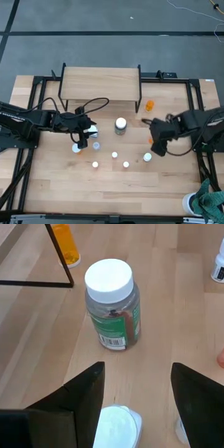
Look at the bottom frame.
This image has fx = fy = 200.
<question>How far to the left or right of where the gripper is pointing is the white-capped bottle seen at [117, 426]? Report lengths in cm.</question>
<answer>left by 1.2 cm</answer>
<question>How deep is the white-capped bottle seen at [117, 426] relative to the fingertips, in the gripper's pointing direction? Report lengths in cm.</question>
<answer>3.4 cm</answer>
